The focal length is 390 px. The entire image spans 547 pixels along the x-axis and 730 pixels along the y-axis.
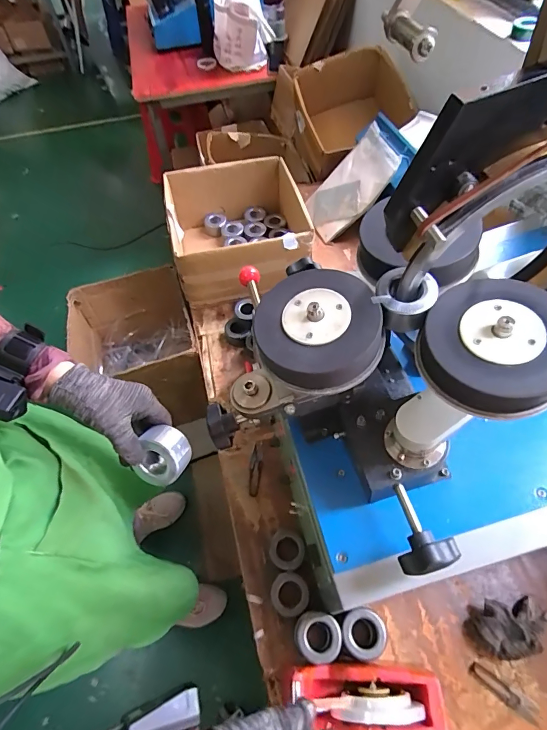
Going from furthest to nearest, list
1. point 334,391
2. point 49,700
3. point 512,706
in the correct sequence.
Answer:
point 49,700 → point 512,706 → point 334,391

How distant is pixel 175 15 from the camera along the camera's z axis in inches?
63.62

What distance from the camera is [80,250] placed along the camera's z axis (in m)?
2.250

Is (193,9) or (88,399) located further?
(193,9)

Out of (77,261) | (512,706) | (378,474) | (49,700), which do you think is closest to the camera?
(378,474)

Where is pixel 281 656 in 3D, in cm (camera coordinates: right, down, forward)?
(1.1, 43.5, 58.1)

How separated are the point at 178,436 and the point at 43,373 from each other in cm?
15.5

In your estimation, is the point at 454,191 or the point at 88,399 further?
the point at 88,399

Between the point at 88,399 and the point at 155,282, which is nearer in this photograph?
the point at 88,399

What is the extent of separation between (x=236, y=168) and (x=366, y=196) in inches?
13.71

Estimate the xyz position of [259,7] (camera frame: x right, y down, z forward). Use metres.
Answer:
(-0.050, -1.319, 1.437)

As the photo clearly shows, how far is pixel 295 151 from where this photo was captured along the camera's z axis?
1.355m

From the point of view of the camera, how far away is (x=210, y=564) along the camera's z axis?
1.196 metres

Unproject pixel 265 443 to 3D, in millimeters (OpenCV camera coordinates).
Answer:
(-15, 153, 765)

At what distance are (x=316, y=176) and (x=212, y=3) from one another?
2.825 feet

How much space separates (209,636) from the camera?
1.083m

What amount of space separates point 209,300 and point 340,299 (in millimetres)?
587

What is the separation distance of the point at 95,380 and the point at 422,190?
37.4 centimetres

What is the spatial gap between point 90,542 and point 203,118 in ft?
7.697

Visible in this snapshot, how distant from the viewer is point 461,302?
0.391 m

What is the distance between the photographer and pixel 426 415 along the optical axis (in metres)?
0.430

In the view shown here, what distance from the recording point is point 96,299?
3.481 feet

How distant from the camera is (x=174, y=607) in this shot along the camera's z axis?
69.5 centimetres
